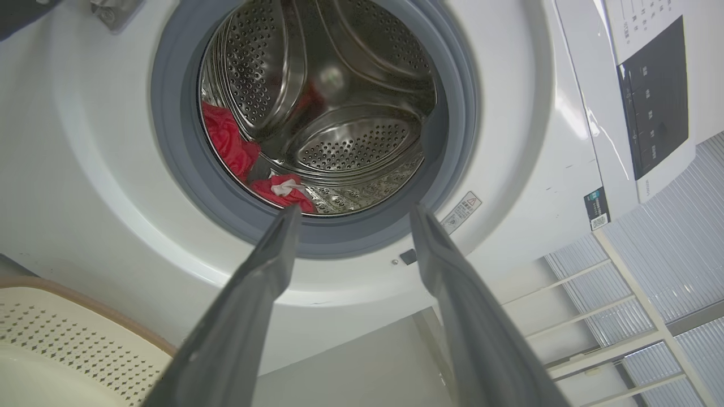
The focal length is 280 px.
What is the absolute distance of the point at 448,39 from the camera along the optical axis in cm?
25.1

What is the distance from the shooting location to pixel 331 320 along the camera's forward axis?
1.428ft

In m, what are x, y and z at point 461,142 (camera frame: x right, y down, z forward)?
(0.109, -0.058, 0.301)

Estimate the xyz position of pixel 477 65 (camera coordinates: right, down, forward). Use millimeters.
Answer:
(112, -126, 265)

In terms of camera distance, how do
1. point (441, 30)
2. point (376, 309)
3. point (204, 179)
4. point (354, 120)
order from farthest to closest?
point (354, 120)
point (376, 309)
point (204, 179)
point (441, 30)

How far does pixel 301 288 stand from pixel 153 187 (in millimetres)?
234

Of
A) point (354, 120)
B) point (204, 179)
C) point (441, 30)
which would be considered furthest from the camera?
point (354, 120)

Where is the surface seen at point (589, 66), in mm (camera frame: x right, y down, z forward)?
(215, -122, 253)

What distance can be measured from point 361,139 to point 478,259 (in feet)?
1.43

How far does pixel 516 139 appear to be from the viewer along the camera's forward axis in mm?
301

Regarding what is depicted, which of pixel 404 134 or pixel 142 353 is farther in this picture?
pixel 404 134

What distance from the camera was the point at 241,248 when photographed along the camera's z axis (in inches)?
14.84

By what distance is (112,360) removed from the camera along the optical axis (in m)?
0.37

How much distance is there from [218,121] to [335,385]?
785 mm

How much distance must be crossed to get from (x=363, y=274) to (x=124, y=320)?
316 mm

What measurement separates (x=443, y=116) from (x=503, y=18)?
0.333 feet

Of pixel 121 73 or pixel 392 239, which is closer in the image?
pixel 121 73

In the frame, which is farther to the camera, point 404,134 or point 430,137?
point 404,134

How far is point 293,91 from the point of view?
2.071 feet

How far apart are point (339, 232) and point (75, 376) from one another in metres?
0.42

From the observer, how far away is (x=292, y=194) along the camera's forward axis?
1.583ft

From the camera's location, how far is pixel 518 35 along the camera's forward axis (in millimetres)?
248

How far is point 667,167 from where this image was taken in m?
0.32
